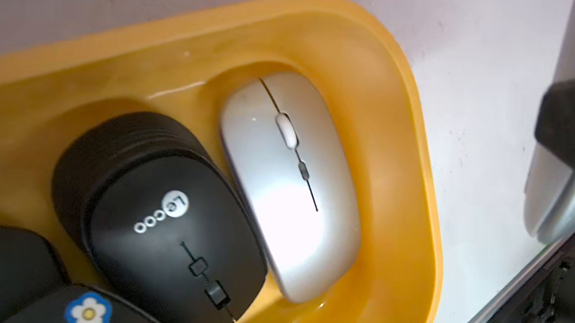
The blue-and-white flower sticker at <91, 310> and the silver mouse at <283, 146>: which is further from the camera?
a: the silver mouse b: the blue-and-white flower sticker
a: the silver mouse
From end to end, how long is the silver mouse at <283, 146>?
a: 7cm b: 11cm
b: 11cm
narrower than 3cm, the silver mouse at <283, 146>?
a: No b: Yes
a: No
